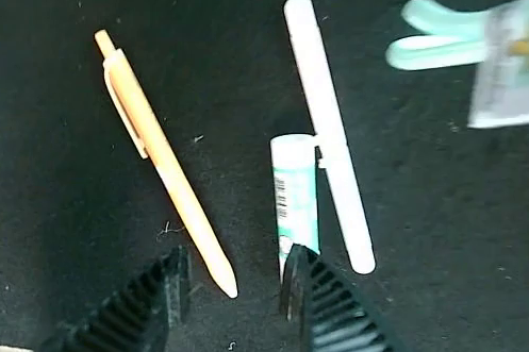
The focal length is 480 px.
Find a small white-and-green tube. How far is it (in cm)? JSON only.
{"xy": [296, 211], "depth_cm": 23.7}
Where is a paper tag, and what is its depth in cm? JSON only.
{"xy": [512, 66], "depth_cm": 24.6}
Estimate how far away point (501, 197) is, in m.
0.27
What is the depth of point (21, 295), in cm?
25.2
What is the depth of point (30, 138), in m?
0.23
